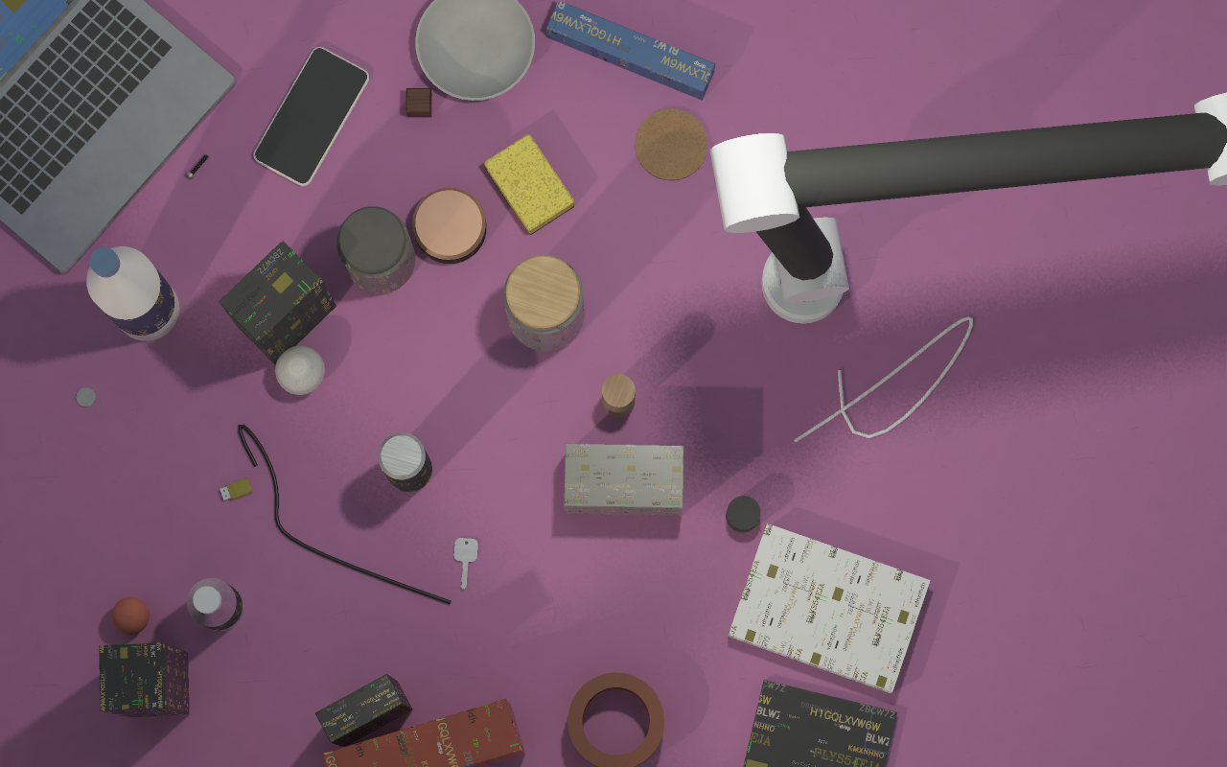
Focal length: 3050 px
[request] Checking: how far is the cylinder located at (618, 395) from my camera right now (feet)? Format: JSON
[reply] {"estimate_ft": 11.3}
[request] So how far away from us is the book located at (829, 608) in this picture (feet)? Format: JSON
[reply] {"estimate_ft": 11.4}
[request] What's the depth to the spot at pixel (973, 266) (feet)? Format: JSON
[reply] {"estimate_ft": 11.7}
[request] How far is the cylinder located at (618, 395) away from the book located at (829, 608) (feet)? Format: JSON
[reply] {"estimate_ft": 1.1}
[request] Estimate how far from the lens the spot at pixel (756, 732) is. I need it in feet. Format: JSON
[reply] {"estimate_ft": 11.4}
[request] Find the depth of the spot at pixel (388, 550). I need it in feet. Format: JSON
[reply] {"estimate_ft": 11.5}
[request] Camera-to-spot at pixel (559, 406) range (feet)? Format: JSON
[reply] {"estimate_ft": 11.6}
[request] Between the spot at pixel (388, 550) and the spot at pixel (736, 35), how far is it (feet)? Format: JSON
[reply] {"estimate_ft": 2.4}
